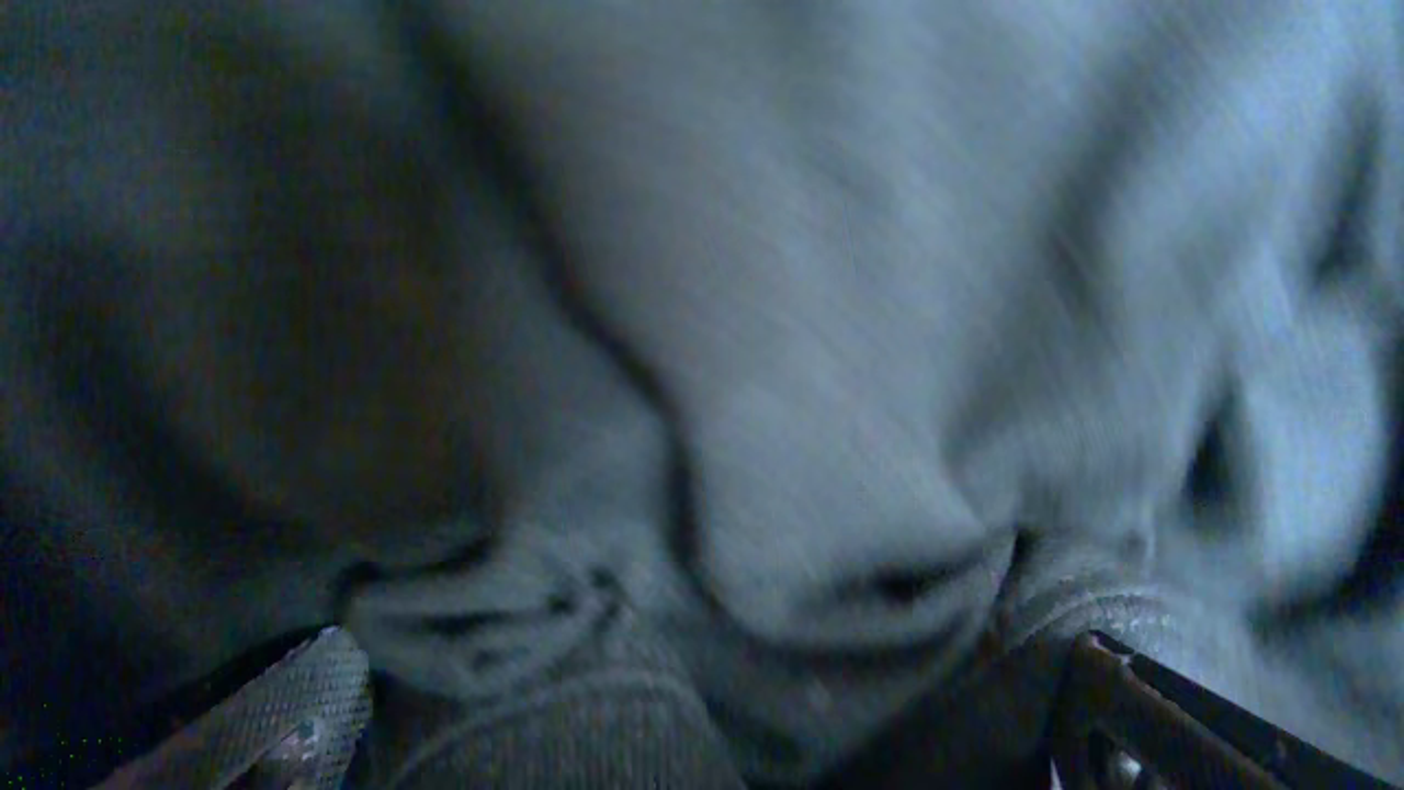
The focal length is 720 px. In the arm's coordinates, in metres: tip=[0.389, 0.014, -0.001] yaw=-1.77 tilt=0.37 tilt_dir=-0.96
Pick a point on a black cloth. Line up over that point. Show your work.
Black cloth: at (698, 314)
Where the gripper would land: (670, 591)
Gap right in the image ~ 0.004 m
Gap up in the image ~ 0.044 m
Image right, in the arm's axes = (cos(yaw), sin(yaw)) = (cos(-1.77), sin(-1.77)) = (-0.198, -0.980)
Image up, in the arm's axes = (-sin(yaw), cos(yaw)) = (0.980, -0.198)
Move = gap right * image right + gap up * image up = 0.004 * (-0.198, -0.980) + 0.044 * (0.980, -0.198) = (0.042, -0.013) m
Target = tip + move = (0.389, 0.014) + (0.042, -0.013) = (0.431, 0.001) m
Distance to move = sqrt(0.042**2 + (-0.013)**2) = 0.044 m
Lined up to begin with (within 0.02 m)? 0.044 >= 0.02, so no
